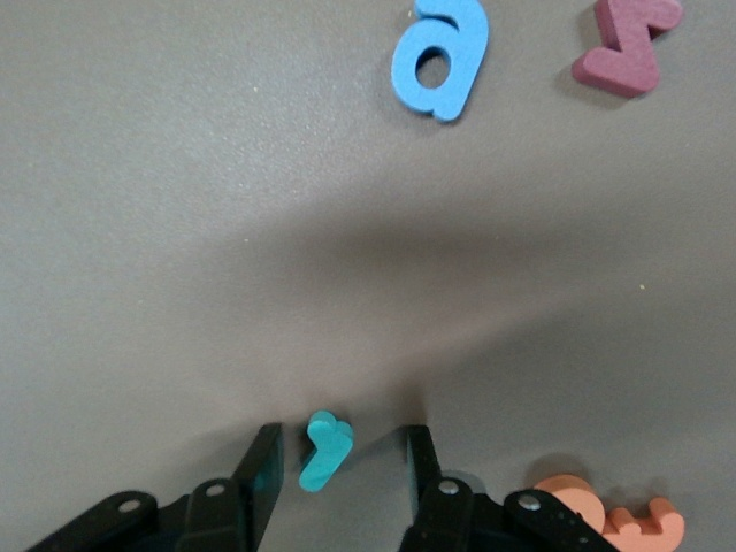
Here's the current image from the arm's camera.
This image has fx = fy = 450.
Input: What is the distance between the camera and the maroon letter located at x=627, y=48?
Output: About 0.125 m
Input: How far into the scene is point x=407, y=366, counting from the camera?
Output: About 0.152 m
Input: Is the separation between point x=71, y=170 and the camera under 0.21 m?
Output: Yes
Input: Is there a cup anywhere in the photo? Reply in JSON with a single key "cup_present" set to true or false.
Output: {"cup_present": false}
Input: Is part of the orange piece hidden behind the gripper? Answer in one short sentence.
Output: Yes, the gripper covers part of the orange piece.
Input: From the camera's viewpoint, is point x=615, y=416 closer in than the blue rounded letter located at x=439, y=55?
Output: No
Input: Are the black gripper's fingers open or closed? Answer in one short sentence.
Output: The gripper's fingers are open.
